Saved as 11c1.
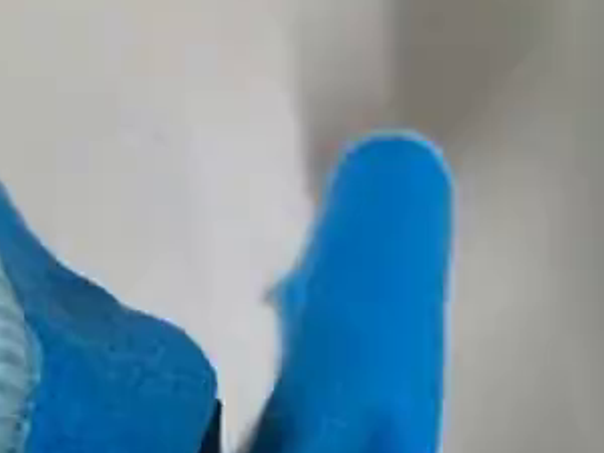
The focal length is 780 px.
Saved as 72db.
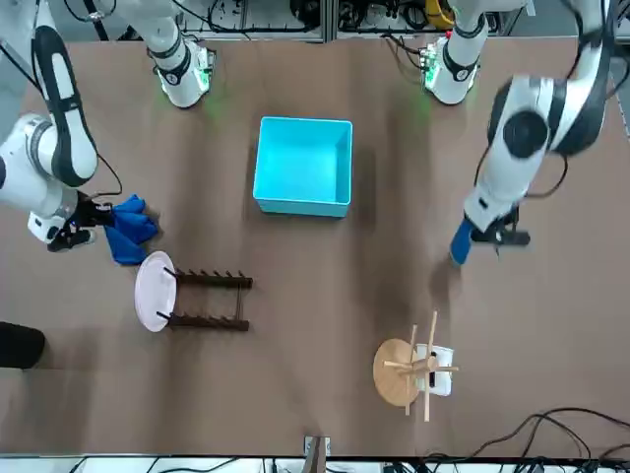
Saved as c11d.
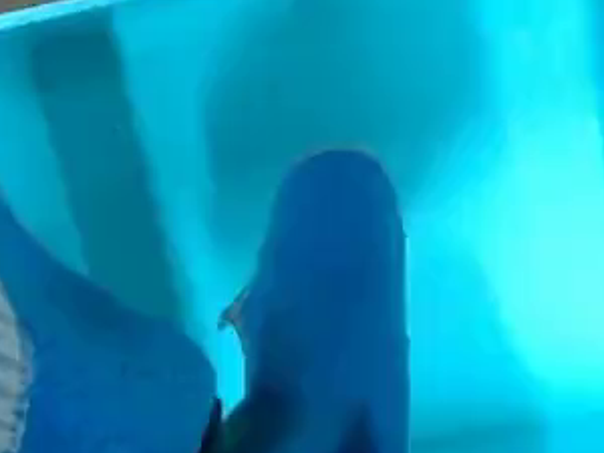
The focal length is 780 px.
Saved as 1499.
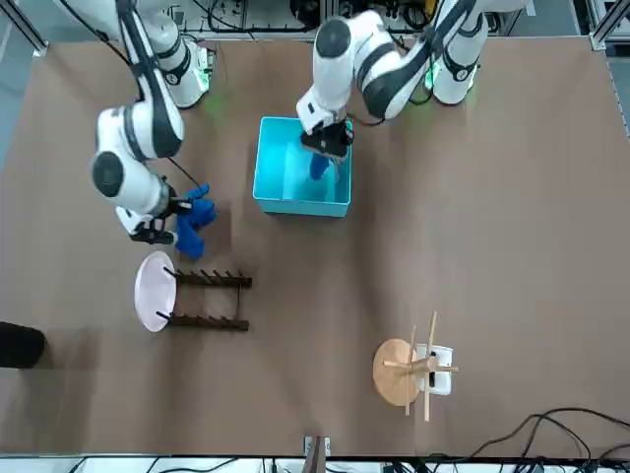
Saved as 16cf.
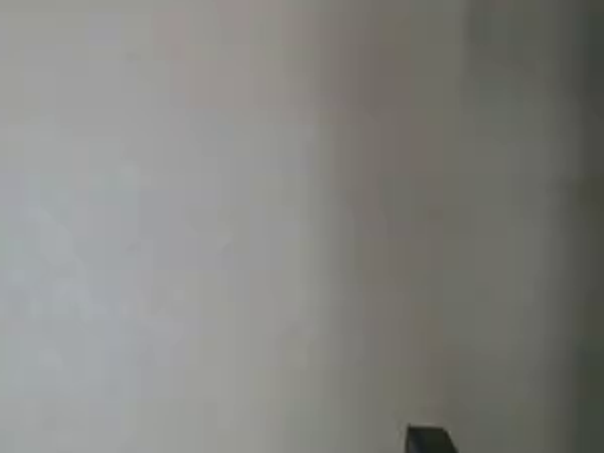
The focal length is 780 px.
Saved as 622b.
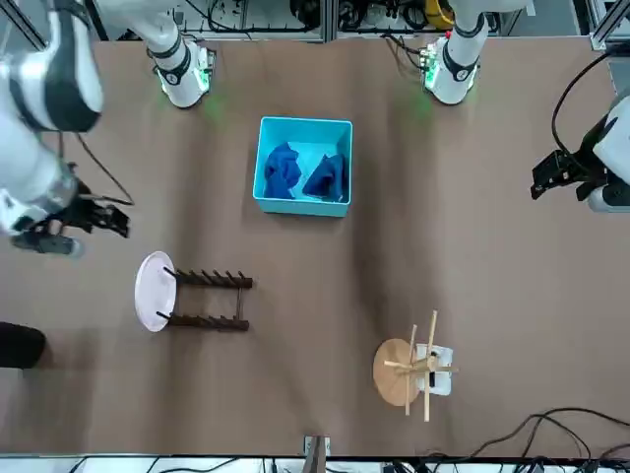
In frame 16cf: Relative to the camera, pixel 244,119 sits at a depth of 59 centimeters.
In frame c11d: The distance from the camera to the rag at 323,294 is 19 centimeters.
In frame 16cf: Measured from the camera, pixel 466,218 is 62 centimeters away.
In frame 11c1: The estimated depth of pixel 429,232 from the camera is 23 centimeters.
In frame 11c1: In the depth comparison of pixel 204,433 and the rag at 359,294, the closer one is pixel 204,433.
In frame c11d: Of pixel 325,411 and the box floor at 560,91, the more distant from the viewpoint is the box floor at 560,91.
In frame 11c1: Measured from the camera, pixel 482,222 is 38 centimeters away.
